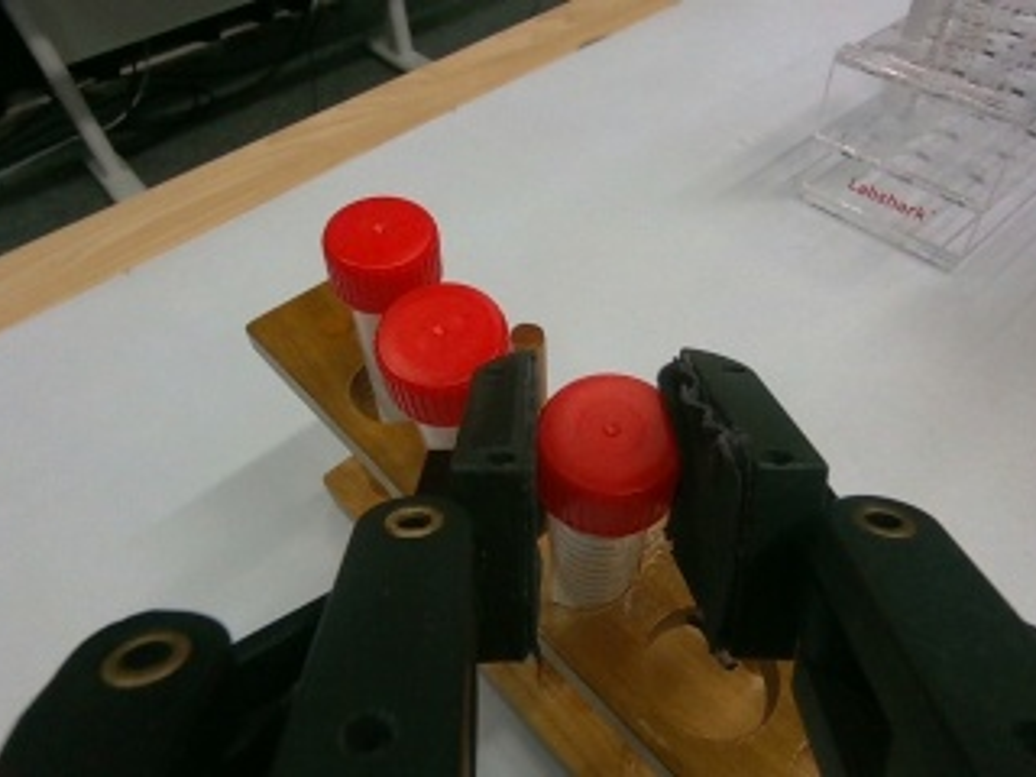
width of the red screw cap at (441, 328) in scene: 1.4 centimeters
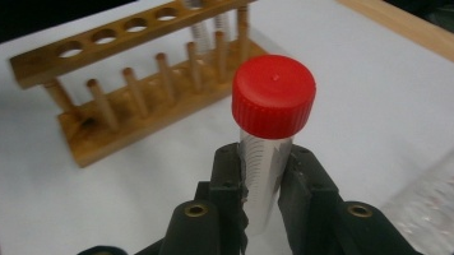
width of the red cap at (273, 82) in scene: 1.6 centimeters
